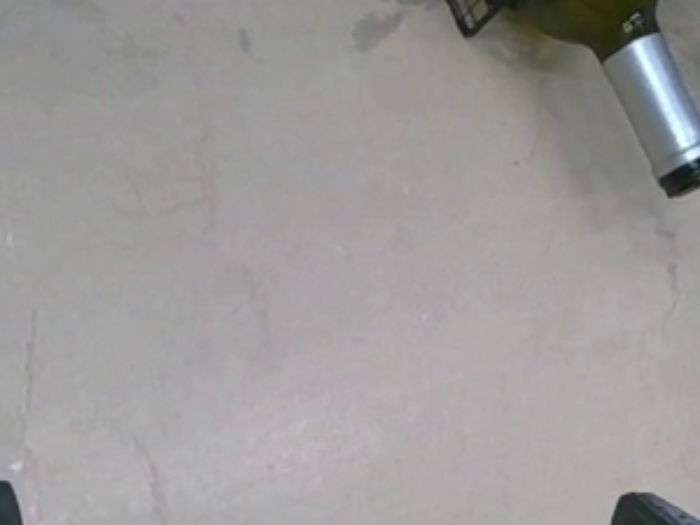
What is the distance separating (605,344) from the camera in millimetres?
465

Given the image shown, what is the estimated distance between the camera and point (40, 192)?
0.37 m

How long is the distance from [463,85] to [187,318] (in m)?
0.18

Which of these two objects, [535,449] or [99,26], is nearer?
[99,26]

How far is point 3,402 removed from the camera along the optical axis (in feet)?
1.11

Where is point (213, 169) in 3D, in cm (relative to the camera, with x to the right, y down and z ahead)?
(-5.4, -3.6, 40.2)

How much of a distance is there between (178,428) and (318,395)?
58 millimetres

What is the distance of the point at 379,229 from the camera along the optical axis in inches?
16.85

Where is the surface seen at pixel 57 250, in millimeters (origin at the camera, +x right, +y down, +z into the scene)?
(-105, -4, 363)

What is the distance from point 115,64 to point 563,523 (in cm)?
26.3

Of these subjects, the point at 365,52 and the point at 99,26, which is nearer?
the point at 99,26

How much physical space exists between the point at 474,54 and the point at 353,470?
0.693 feet

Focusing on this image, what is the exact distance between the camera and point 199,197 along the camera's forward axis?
15.54 inches

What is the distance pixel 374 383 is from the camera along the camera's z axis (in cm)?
40.4

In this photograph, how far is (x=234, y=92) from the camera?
16.43 inches

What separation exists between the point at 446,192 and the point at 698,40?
0.680ft

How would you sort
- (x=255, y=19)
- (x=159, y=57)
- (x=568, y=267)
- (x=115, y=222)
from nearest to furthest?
(x=115, y=222), (x=159, y=57), (x=255, y=19), (x=568, y=267)

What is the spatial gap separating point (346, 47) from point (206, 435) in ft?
0.61

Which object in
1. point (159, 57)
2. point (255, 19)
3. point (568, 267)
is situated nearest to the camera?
point (159, 57)

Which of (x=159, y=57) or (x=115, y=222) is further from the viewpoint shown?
(x=159, y=57)

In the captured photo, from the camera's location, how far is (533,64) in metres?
0.50

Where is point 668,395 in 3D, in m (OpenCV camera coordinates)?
(0.151, 0.063, 0.473)

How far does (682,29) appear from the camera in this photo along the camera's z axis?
0.56m
